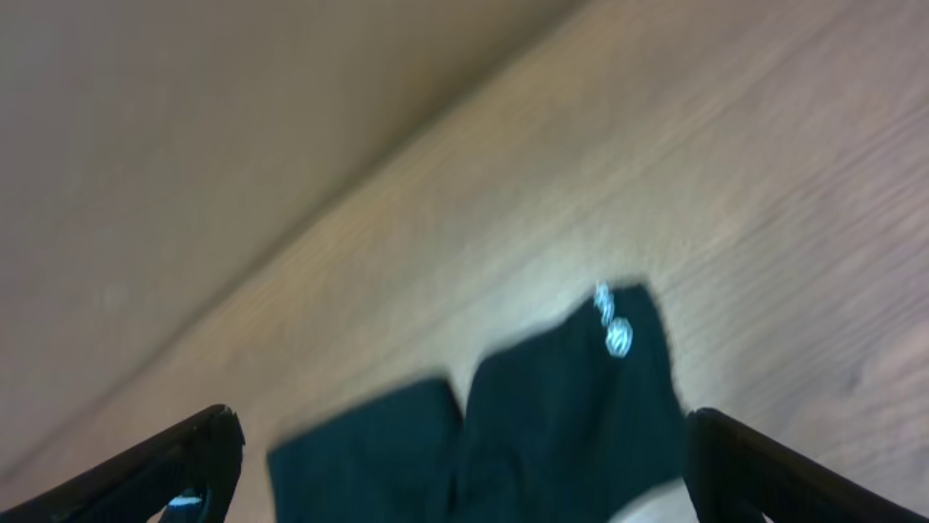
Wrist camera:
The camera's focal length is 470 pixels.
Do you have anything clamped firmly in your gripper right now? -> No, nothing is clamped
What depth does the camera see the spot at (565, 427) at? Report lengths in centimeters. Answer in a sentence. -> It's about 34.6 cm away.
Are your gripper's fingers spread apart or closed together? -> Spread apart
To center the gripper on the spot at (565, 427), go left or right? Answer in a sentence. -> I'm going with right.
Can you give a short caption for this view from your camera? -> A blurry view of dark teal fabric with a pale marking on a wood-grained surface.
